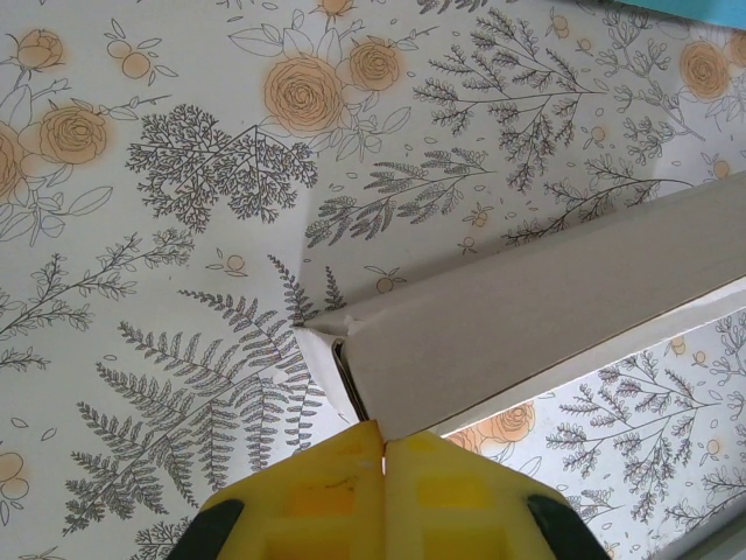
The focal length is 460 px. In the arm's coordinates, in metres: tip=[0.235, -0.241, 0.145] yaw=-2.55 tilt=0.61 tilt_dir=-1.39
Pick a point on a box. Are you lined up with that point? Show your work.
Box: pixel (436, 355)
Going straight down, the gripper lands at: (313, 381)
Offset right in the image ≈ 0.018 m
Offset up in the image ≈ 0.017 m
Image right, in the arm's axes = (cos(yaw), sin(yaw)) = (cos(-2.55), sin(-2.55)) = (-0.830, -0.558)
Image up, in the arm's axes = (-sin(yaw), cos(yaw)) = (0.558, -0.830)
Move = offset right · image right + offset up · image up = 0.018 · (-0.830, -0.558) + 0.017 · (0.558, -0.830) = (-0.005, -0.024) m
Goal = tip + move = (0.235, -0.241) + (-0.005, -0.024) = (0.230, -0.265) m
Length of the move = √((-0.005)² + (-0.024)²) = 0.025 m
Lined up (within 0.02 m)? 0.025 ≥ 0.02, so no
